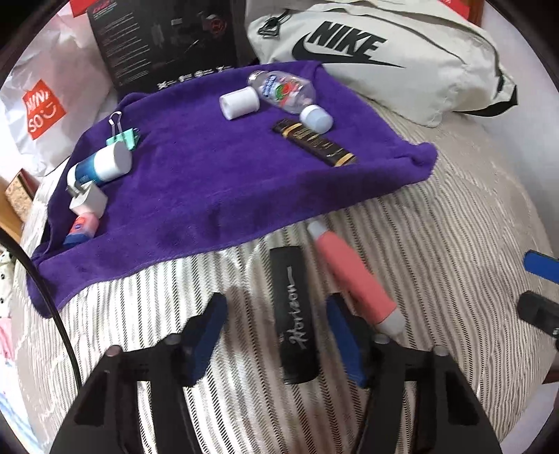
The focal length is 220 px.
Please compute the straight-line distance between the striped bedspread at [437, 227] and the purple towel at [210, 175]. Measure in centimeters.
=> 19.1 centimeters
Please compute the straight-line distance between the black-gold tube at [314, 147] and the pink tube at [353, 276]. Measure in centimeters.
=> 10.5 centimeters
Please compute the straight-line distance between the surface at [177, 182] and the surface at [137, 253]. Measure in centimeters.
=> 7.1 centimeters
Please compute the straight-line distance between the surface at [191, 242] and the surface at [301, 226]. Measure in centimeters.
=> 7.2 centimeters
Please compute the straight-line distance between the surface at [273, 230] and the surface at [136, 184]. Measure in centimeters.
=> 13.6 centimeters
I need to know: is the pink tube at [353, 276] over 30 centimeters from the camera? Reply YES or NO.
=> NO
